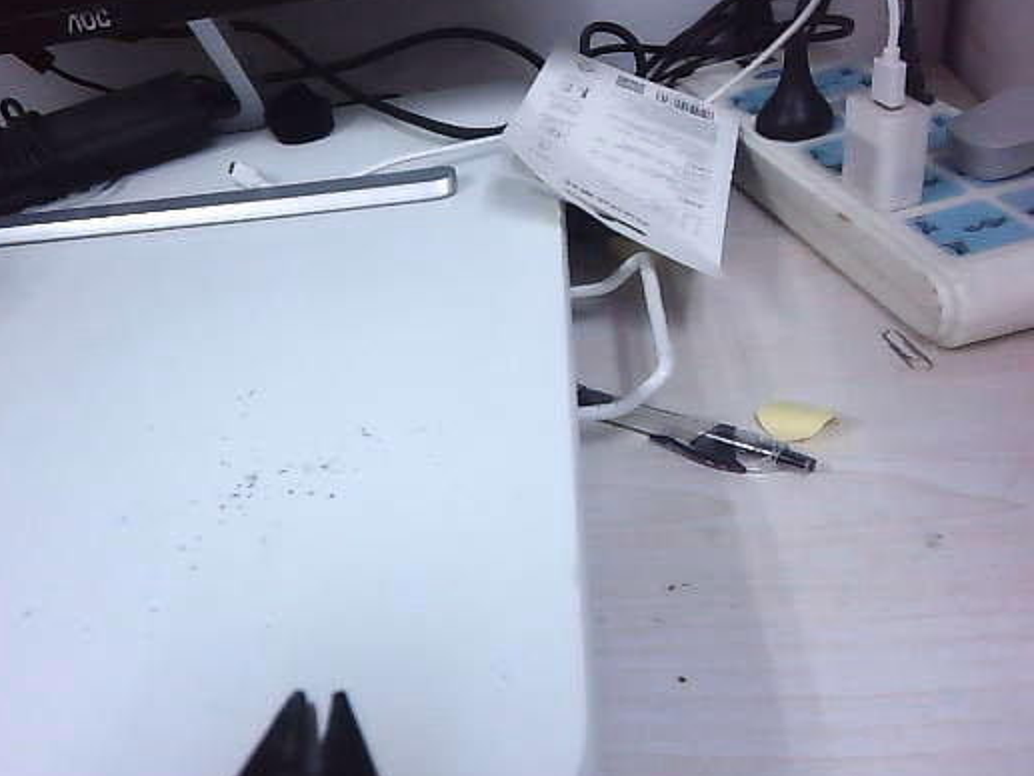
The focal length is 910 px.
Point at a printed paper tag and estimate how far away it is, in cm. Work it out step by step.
Pixel: (629, 149)
Endpoints: (516, 111), (728, 196)
Size in the image = sqrt((728 - 516)**2 + (196 - 111)**2) = 228 px
True size ~ 10.3 cm
Depth = focal length * true size / size in the image = 910 * 10.3 / 228 = 41.1 cm
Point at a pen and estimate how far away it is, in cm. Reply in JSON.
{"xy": [705, 443], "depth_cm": 33.6}
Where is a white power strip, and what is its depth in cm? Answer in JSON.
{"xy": [935, 237], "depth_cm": 36.2}
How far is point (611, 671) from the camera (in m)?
0.265
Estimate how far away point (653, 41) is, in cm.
59.1
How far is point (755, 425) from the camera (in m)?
0.342
